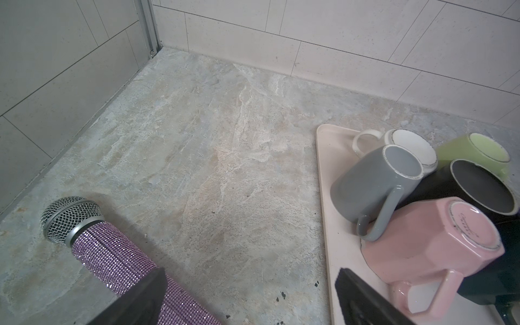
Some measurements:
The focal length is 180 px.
[request] How far ahead of the fingertips is the cream mug near <399, 137>, measured along the gripper's pointing direction? In meters, please. Roughly is fine.
[reply] 0.22
[request] How far must the fingertips go to be at the grey mug near <378, 183>? In meters, please. Roughly is fine.
[reply] 0.22
[request] How far must I translate sideways so my jaws align with the purple glittery roll? In meters, please. Roughly is fine. Count right as positive.
[reply] -0.14
[request] What two moves in the plane perpendicular to the gripper's axis would put the TCP in line with the cream mug near <399, 137>? In meters, please. Roughly is fine. Use signs: + is right and up.
[reply] +0.24, +0.01
[request] Which would be closer to the fingertips, the black mug near <463, 179> or the sparkly microphone?
[reply] sparkly microphone
[request] How far is the tray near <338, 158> from the end of the gripper fingers? In meters, please. Roughly is fine.
[reply] 0.33
[request] Approach-axis distance from fingertips to the purple glittery roll, please. In meters, please. Roughly is fine.
[reply] 0.07
